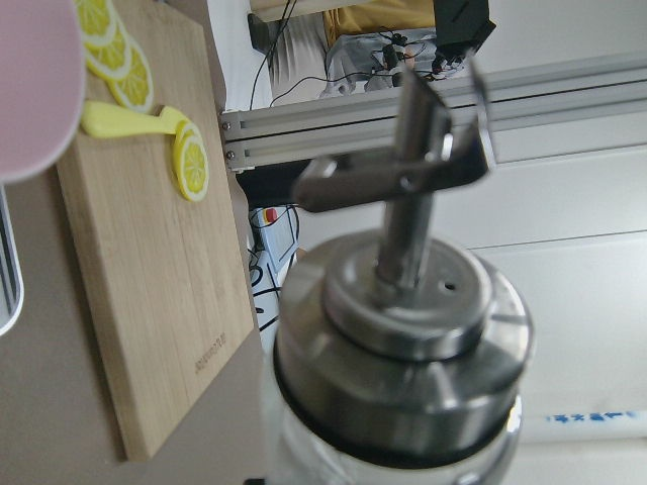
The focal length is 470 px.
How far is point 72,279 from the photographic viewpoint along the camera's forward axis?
28.2 centimetres

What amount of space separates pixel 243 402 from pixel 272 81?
102.8 centimetres

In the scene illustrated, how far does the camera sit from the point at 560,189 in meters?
2.333

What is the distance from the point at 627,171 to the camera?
2.270 meters

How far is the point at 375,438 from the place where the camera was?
0.487 ft

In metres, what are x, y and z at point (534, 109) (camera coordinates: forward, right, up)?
(0.495, 0.222, 0.139)

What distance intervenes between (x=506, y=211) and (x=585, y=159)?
0.442m

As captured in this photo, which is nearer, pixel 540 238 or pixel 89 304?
pixel 89 304

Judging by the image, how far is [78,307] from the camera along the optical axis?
0.284 m

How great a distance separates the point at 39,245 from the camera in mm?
259

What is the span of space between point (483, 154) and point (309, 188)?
5.9 cm

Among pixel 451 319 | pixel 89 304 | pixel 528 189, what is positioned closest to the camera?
pixel 451 319

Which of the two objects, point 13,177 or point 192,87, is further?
point 192,87

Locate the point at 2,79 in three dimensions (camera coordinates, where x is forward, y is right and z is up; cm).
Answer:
(10.2, -7.1, 3.5)

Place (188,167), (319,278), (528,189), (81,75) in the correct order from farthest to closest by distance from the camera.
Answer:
(528,189) → (188,167) → (319,278) → (81,75)

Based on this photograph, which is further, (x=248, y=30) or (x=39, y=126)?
(x=248, y=30)

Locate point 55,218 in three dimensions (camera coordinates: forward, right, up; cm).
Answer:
(27.2, -15.7, 1.3)

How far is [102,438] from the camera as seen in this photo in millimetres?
292

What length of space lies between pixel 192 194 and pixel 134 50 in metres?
0.122

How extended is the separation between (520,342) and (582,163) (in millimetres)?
2482

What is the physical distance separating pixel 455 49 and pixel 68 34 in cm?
114.4

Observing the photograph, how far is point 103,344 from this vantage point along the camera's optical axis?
298 millimetres

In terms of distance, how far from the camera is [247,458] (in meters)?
0.518
